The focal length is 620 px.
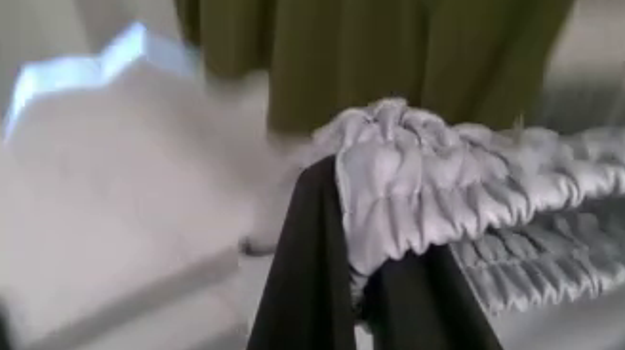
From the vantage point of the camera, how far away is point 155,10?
4.407 ft

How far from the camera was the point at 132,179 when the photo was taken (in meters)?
1.241

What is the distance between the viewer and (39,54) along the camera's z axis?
52.02 inches

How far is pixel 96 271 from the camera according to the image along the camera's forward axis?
44.53 inches

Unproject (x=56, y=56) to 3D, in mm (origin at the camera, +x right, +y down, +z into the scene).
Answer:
(-560, -260, 1345)

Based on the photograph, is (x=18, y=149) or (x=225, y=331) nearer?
(x=225, y=331)

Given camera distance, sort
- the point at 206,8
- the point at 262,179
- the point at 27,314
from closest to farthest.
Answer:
the point at 206,8
the point at 27,314
the point at 262,179

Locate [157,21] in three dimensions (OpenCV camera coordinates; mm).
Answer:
(-343, -338, 1370)

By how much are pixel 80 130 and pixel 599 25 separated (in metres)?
1.000

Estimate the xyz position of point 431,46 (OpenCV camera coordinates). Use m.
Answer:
(0.114, -0.123, 0.605)

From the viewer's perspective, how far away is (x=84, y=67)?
4.510ft

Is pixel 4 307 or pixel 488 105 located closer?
pixel 488 105

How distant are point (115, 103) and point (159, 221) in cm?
31.4

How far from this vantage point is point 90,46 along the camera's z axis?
1357 mm

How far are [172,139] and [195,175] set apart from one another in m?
0.103

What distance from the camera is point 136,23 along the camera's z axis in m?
1.397

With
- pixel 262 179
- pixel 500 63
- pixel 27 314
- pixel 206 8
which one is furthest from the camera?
pixel 262 179

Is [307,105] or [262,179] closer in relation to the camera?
[307,105]

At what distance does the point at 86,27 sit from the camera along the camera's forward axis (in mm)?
1320

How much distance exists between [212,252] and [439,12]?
2.394 feet

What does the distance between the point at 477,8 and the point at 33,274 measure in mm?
926

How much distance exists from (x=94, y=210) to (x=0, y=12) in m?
0.427

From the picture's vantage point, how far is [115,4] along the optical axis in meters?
1.323
